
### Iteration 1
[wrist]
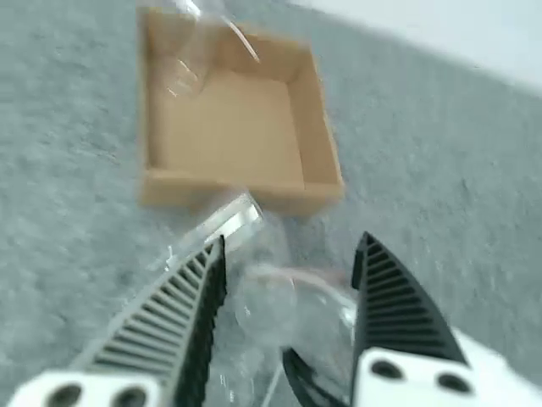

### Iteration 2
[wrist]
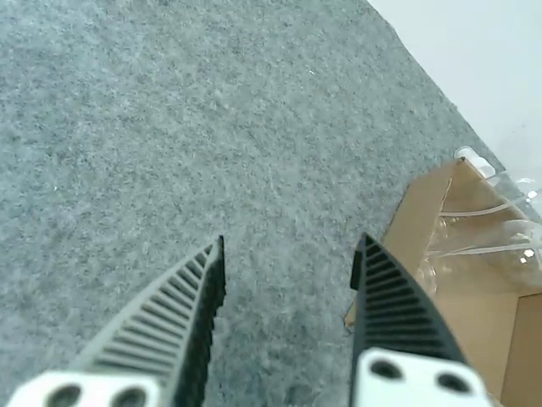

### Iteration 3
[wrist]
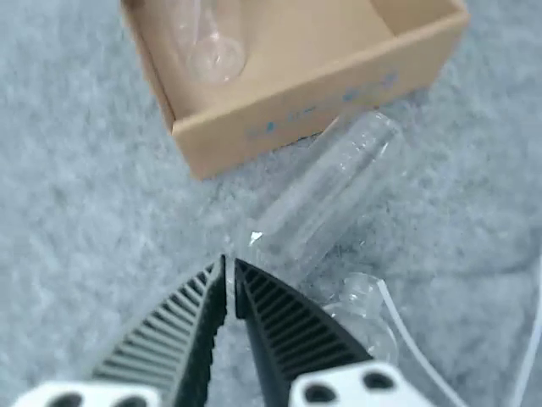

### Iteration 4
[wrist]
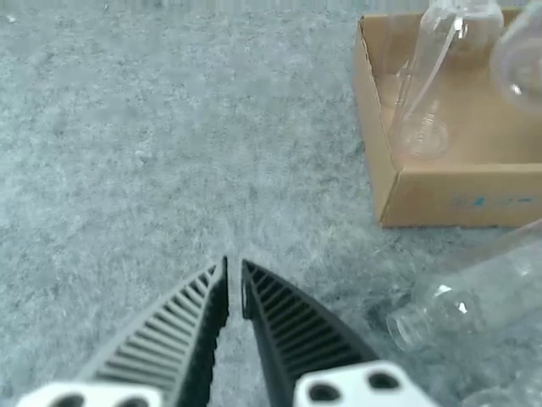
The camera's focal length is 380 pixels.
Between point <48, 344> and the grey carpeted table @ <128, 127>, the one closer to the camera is point <48, 344>.
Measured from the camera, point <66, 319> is 224 mm away.
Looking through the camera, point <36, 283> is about 239 mm away.
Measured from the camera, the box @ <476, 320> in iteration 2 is 322 mm away.
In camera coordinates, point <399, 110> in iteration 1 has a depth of 503 mm.
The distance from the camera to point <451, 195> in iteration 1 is 477 mm.
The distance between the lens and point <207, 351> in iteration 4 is 100 mm.
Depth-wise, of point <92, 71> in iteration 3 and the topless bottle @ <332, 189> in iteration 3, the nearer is the topless bottle @ <332, 189> in iteration 3.
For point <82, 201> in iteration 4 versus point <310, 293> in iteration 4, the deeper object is point <82, 201> in iteration 4.
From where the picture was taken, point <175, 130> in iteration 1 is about 369 mm away.
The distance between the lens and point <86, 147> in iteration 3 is 238 mm.
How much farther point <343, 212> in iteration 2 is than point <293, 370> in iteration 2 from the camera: 63 mm.
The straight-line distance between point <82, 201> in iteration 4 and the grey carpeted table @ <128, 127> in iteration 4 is 75 mm.
